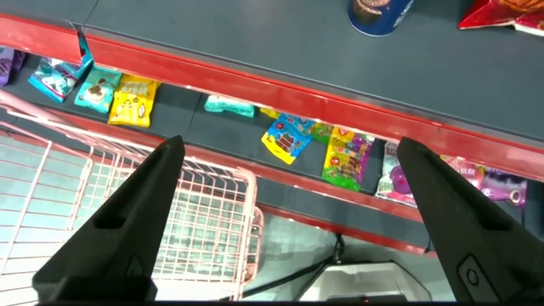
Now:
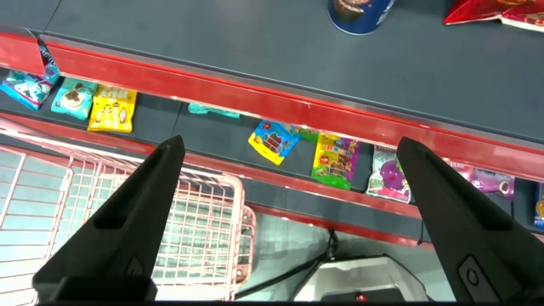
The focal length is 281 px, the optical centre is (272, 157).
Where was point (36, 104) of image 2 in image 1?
[61, 97]
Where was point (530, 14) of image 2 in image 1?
[542, 21]
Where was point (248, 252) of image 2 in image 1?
[255, 251]
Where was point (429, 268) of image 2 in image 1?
[437, 278]
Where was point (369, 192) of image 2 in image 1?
[378, 195]
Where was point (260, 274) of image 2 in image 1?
[266, 275]
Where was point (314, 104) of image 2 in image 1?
[330, 99]
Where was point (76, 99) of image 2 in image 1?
[99, 93]
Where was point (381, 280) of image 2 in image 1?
[387, 286]
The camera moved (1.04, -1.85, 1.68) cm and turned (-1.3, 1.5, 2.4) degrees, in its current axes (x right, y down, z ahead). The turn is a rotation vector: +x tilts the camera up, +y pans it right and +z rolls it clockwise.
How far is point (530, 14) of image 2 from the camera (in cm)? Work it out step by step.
Same point in image 1: (542, 21)
Lens distortion: small
Corrected for the turn = (542, 21) rotated by (1.3, -1.5, -2.4) degrees = (525, 5)
Shift in y = 5 − 14 = -9 px, too small to triangulate
Estimated depth ≈ 32.2 cm
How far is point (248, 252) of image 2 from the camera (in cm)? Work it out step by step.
Same point in image 1: (255, 251)
Lens distortion: small
Corrected for the turn = (255, 251) rotated by (1.3, -1.5, -2.4) degrees = (252, 245)
Shift in y = 245 − 252 = -7 px, too small to triangulate
Estimated depth ≈ 102.6 cm
